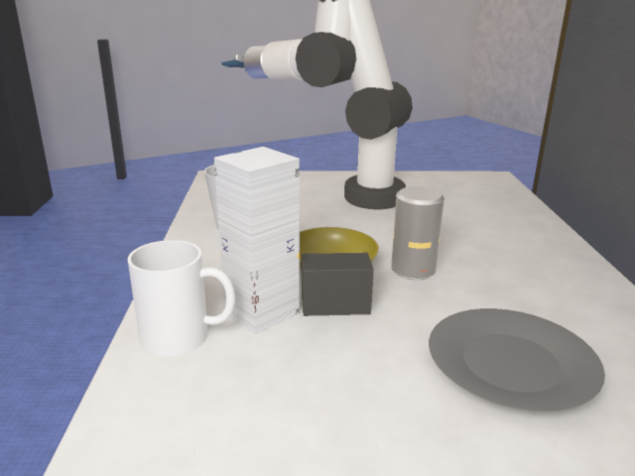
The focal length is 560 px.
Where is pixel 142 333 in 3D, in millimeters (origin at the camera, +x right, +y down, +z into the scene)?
(-199, 109, 639)

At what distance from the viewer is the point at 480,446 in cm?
52.2

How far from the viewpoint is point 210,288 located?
0.782 meters

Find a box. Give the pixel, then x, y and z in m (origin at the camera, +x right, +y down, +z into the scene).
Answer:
(336, 284), at (0.024, 0.058, 0.703)

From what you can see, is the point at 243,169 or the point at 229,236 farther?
the point at 229,236

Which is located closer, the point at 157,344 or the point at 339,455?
the point at 339,455

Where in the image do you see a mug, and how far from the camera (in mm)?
(173, 297), 610 mm

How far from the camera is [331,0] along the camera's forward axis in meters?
0.954

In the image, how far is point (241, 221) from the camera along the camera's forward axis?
2.078 feet

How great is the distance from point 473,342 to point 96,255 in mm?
2070

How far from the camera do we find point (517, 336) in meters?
0.678

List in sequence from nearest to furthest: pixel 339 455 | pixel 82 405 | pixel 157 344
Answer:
pixel 339 455 → pixel 82 405 → pixel 157 344

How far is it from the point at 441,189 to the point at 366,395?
0.664 metres

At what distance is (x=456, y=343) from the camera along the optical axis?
25.84 inches

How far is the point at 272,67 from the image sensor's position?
3.443 feet

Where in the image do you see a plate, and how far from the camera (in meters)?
(516,359), 0.637 meters

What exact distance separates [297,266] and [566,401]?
32.9 centimetres

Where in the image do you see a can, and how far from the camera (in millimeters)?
(417, 232), 775 millimeters

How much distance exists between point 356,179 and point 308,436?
652 millimetres

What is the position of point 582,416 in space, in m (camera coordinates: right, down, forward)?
(0.264, 0.178, 0.560)

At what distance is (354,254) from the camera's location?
73.4cm
